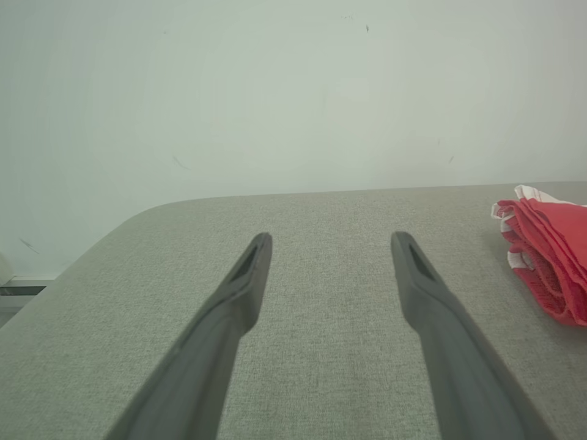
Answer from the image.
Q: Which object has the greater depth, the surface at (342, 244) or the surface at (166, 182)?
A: the surface at (166, 182)
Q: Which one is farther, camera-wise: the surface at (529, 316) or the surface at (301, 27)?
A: the surface at (301, 27)
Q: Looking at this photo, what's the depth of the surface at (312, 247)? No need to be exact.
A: around 33 cm
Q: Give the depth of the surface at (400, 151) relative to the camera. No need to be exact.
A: around 63 cm
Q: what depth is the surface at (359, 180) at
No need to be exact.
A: around 66 cm
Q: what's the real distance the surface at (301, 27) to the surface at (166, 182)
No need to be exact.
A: around 43 cm
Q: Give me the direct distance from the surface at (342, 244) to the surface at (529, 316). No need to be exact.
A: around 19 cm
